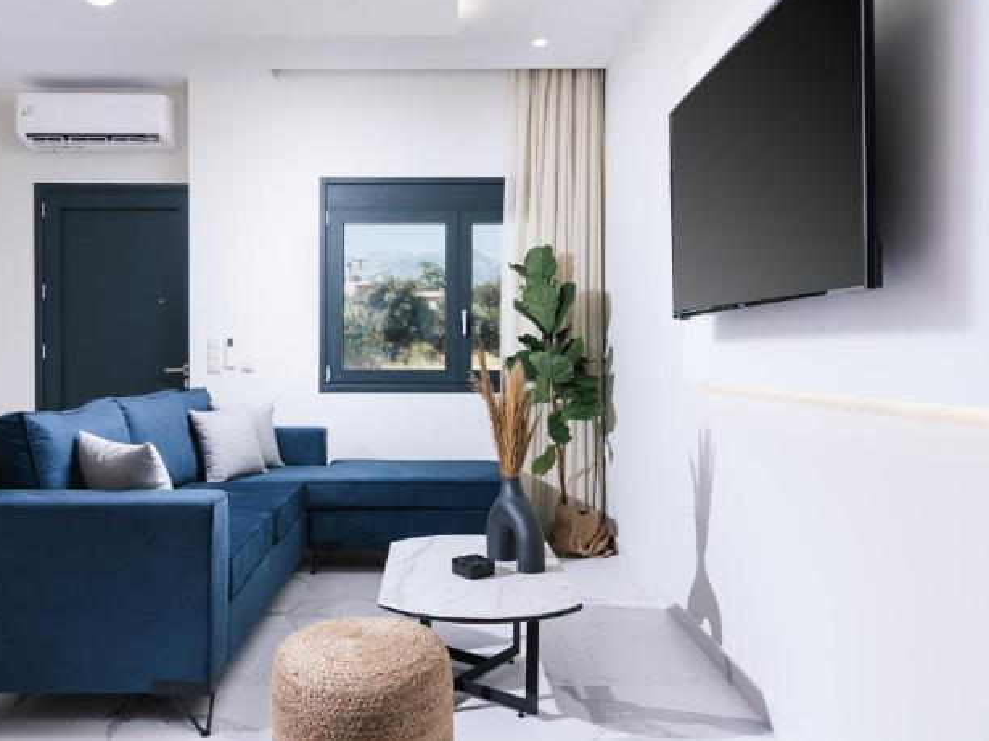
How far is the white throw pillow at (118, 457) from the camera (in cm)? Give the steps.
Edges: (77, 461), (166, 465)
Physical size ≈ 29.6 cm
Size in pixels = √((166 − 77)² + (465 − 461)²) = 89 px
Focal length ≈ 760 px
Distance = focal length × physical size ÷ size in pixels = 760 × 29.6 ÷ 89 = 252.8 cm
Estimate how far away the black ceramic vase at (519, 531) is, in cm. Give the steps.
Edges: (519, 478), (519, 573)
Physical size ≈ 31.4 cm
Size in pixels = 573 − 478 = 95 px
Distance = focal length × physical size ÷ size in pixels = 760 × 31.4 ÷ 95 = 251.2 cm
